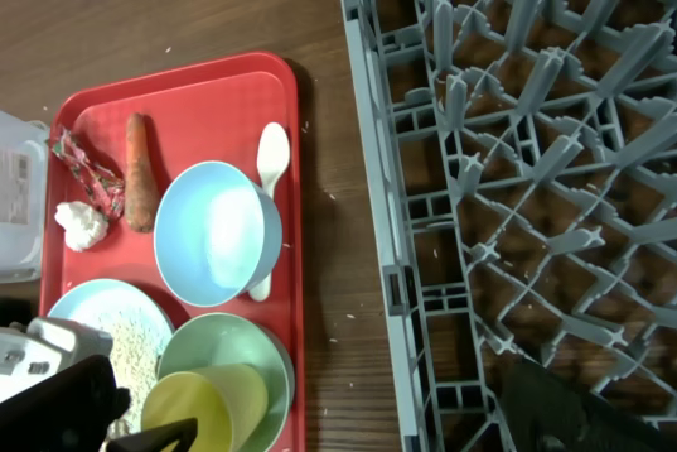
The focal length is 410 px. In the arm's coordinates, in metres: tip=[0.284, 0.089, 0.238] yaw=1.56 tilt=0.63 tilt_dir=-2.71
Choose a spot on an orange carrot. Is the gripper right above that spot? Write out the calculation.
Orange carrot: pixel (140, 182)
Where the gripper would land: (387, 320)
Error right in the image ≈ -0.240 m
Error up in the image ≈ 0.115 m
Image right, in the arm's axes = (cos(yaw), sin(yaw)) = (cos(1.56), sin(1.56)) = (0.011, 1.000)
Image up, in the arm's axes = (-sin(yaw), cos(yaw)) = (-1.000, 0.011)
Move = error right · image right + error up · image up = -0.240 · (0.011, 1.000) + 0.115 · (-1.000, 0.011) = (-0.118, -0.239) m
New position = tip + move = (0.284, 0.089) + (-0.118, -0.239) = (0.166, -0.150) m
Distance to move = √((-0.118)² + (-0.239)²) = 0.267 m
Lined up (within 0.02 m)? 0.267 ≥ 0.02, so no
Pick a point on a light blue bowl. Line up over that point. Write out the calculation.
Light blue bowl: pixel (218, 222)
Where the gripper would land: (387, 320)
Error right in the image ≈ -0.164 m
Error up in the image ≈ 0.075 m
Image right, in the arm's axes = (cos(yaw), sin(yaw)) = (cos(1.56), sin(1.56)) = (0.011, 1.000)
Image up, in the arm's axes = (-sin(yaw), cos(yaw)) = (-1.000, 0.011)
Move = error right · image right + error up · image up = -0.164 · (0.011, 1.000) + 0.075 · (-1.000, 0.011) = (-0.077, -0.163) m
New position = tip + move = (0.284, 0.089) + (-0.077, -0.163) = (0.207, -0.074) m
Distance to move = √((-0.077)² + (-0.163)²) = 0.180 m
Lined up before moving (within 0.02 m)? 0.180 ≥ 0.02, so no
